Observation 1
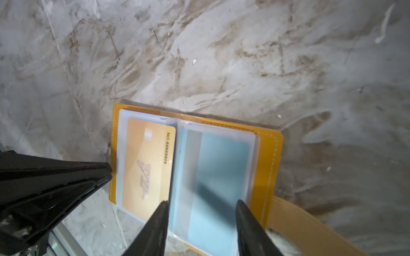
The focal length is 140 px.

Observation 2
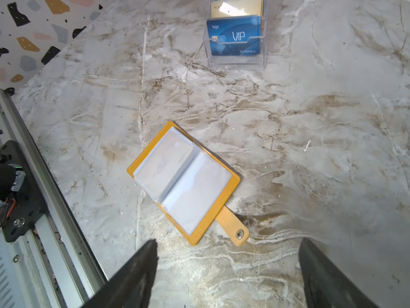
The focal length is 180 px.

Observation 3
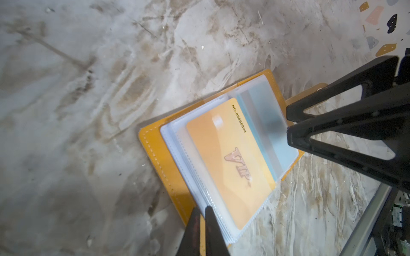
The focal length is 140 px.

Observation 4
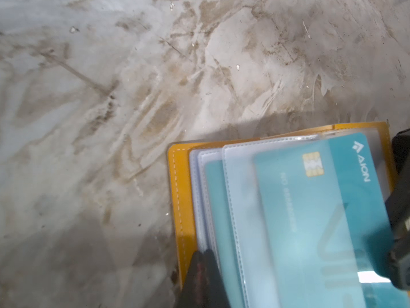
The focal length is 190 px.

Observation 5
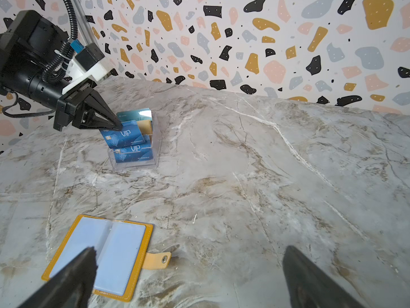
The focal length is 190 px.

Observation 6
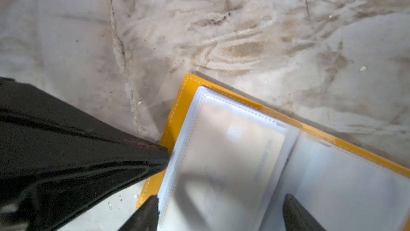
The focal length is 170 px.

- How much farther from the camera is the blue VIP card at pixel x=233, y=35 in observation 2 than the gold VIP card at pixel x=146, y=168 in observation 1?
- 17.0 cm.
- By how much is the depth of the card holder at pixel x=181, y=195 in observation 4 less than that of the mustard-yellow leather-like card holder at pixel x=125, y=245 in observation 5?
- 21.3 cm.
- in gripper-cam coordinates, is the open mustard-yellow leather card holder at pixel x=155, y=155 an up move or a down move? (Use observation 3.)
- Up.
